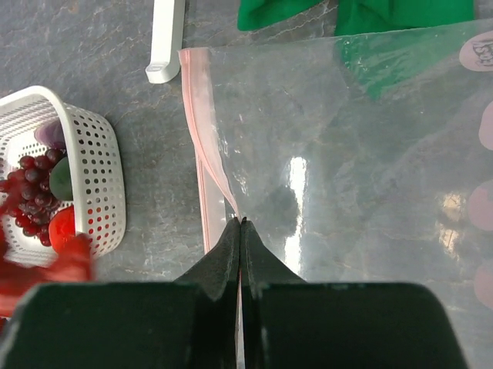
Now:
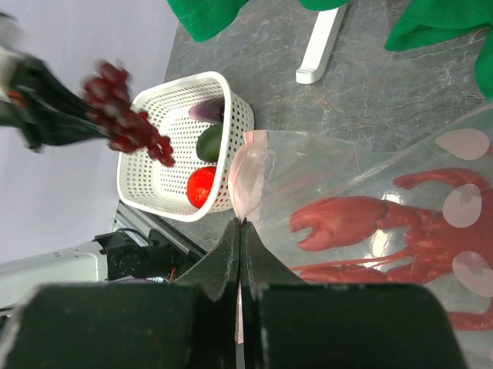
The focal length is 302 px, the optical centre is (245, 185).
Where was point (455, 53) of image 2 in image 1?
[312, 26]
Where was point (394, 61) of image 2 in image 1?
[253, 42]
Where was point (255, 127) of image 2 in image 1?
[119, 144]
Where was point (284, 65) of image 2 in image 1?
[134, 62]
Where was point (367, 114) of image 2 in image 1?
[238, 108]
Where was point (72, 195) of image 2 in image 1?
out of view
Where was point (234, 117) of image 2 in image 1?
[83, 140]
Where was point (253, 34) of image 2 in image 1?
[87, 26]
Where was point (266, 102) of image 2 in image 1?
[124, 111]
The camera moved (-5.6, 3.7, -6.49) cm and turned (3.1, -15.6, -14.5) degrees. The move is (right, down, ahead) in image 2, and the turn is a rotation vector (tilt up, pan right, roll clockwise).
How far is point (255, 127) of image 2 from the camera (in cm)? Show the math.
Same point in image 1: (119, 144)
Lens distortion: small
Corrected for the turn = (119, 144) rotated by (-3.1, 15.6, 14.5) degrees = (218, 145)
Disparity in x = 218 - 255 = -37 px
Pixels from centre = 218 - 245 = -27 px
Depth = (focal length × move right - pixels from centre × move ahead) / disparity = (302 × (-5.6) - (-27) × (-6.49)) / (-37) = (-1691.2 - 175.23) / (-37) = -1866.43 / (-37) = 50.4 cm
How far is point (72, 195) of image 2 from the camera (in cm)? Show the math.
Same point in image 1: out of view, so can't triangulate
Depth by eye ≈ 76.3 cm
